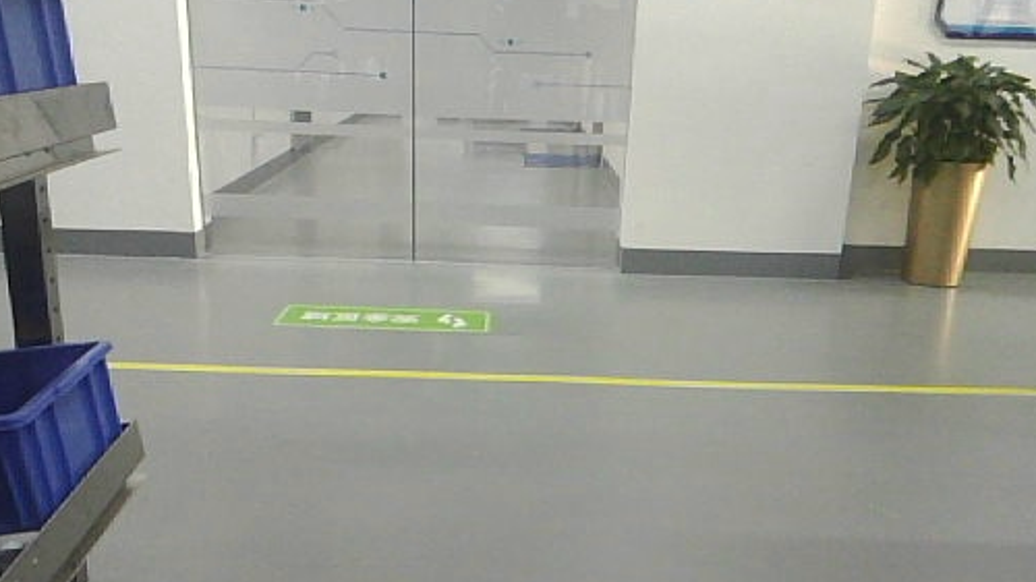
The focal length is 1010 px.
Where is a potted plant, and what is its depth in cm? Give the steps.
Location: (956, 114)
Edge pixels: (946, 283), (958, 56)
Size in pixels = √((958 - 946)² + (283 - 56)²) = 227 px
True size ≈ 88.0 cm
Distance = focal length · true size / size in pixels = 1010 · 88.0 / 227 = 391.5 cm
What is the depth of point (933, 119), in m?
3.903
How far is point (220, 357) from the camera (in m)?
3.051
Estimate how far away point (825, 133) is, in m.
4.056
